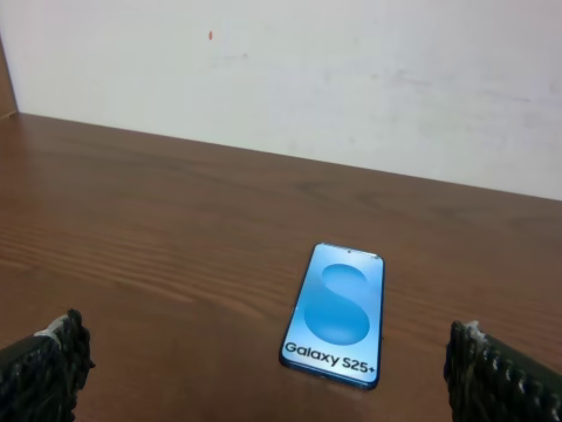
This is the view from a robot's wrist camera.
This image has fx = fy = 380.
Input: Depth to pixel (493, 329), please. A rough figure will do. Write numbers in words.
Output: Three hundred forty millimetres.
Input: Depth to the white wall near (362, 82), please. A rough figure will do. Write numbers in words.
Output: Five hundred forty-seven millimetres.
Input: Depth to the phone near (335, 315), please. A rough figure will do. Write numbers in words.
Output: Three hundred twenty-three millimetres.
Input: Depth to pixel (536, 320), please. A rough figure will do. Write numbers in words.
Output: Three hundred fifty-seven millimetres.
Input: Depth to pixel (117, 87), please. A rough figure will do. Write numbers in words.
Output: Six hundred eight millimetres.
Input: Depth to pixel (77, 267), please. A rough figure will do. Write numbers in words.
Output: Three hundred forty-eight millimetres.
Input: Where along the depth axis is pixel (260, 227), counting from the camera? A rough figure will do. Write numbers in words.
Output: Four hundred thirty-eight millimetres.
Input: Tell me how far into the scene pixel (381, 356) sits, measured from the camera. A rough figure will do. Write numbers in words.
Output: Three hundred one millimetres.
